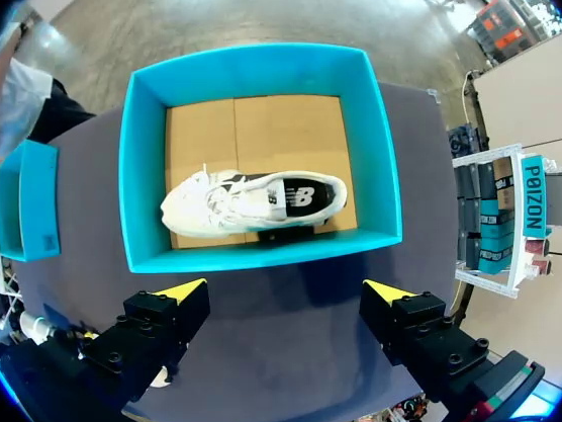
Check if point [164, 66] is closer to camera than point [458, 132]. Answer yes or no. yes
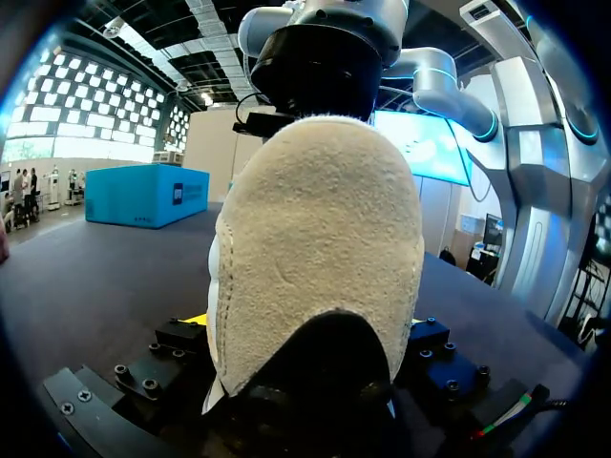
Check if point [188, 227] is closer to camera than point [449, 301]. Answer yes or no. no
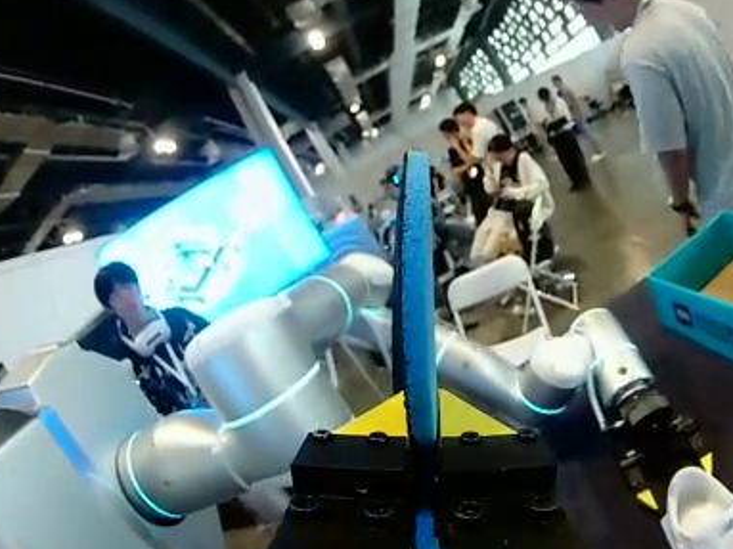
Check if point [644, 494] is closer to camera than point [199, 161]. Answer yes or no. yes
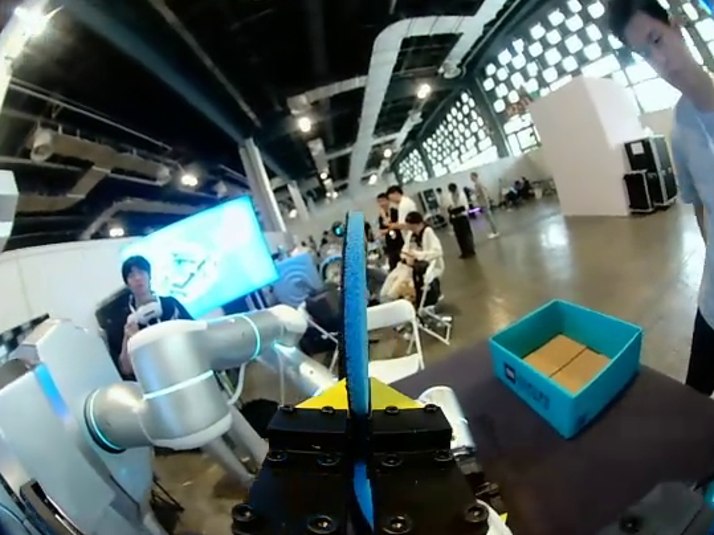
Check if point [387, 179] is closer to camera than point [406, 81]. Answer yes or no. no
